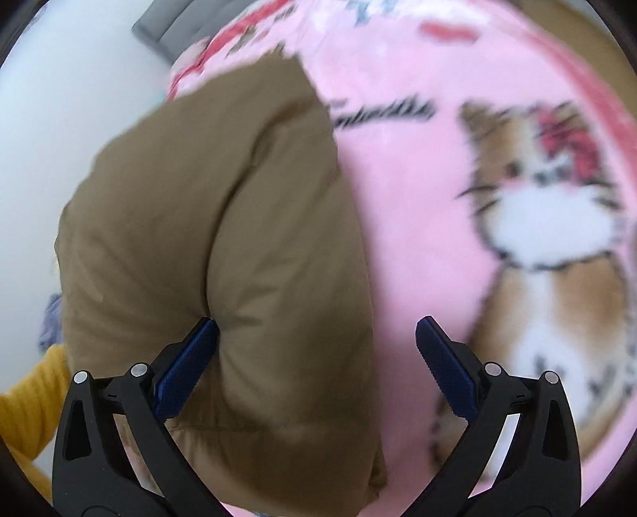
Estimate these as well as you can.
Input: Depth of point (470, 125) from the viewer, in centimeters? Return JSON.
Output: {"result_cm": 14.3}
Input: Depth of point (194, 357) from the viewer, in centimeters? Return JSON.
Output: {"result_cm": 8.4}
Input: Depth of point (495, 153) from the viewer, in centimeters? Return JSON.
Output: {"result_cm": 12.9}
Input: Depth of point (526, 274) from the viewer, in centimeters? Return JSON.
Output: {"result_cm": 10.3}
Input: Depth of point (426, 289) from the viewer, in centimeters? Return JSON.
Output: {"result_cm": 13.5}
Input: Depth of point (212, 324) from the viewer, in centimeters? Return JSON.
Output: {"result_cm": 10.3}
